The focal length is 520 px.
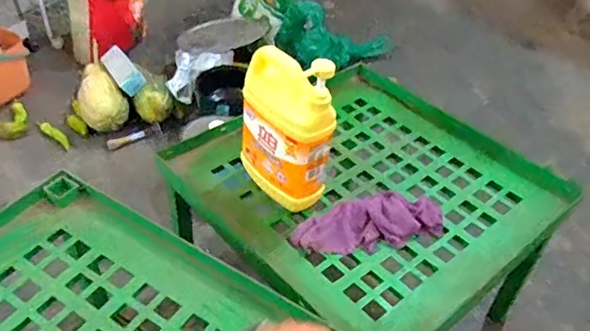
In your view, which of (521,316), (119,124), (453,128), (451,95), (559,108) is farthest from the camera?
(451,95)

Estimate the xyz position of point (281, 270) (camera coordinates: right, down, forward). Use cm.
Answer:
(-1.8, 14.0, 69.4)

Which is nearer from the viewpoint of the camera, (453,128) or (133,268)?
(133,268)

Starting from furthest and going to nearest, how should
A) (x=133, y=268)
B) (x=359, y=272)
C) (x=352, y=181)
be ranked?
(x=352, y=181) > (x=359, y=272) > (x=133, y=268)

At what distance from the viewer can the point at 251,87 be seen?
73.1 centimetres

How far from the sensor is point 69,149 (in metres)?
1.347

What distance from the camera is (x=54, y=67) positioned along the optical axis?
155.7cm

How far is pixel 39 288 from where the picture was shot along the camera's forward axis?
634mm

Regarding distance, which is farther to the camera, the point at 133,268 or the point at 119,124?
the point at 119,124

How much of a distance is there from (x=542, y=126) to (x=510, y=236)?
2.869 ft

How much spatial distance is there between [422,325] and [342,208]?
199mm

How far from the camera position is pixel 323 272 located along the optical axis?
0.720m

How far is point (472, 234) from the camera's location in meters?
0.796

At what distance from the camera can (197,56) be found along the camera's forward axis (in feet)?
4.871

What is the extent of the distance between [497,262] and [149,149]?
96.3 centimetres

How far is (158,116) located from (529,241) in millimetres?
956

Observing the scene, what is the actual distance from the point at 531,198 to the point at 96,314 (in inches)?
26.74

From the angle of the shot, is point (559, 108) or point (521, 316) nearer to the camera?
point (521, 316)

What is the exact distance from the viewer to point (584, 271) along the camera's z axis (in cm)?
115.1

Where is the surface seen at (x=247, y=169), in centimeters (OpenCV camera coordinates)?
(-7.6, 0.6, 83.3)

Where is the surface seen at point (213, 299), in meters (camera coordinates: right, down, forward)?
(-0.100, 0.165, 0.637)

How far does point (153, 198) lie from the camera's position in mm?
1229

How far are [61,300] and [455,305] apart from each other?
0.501 meters
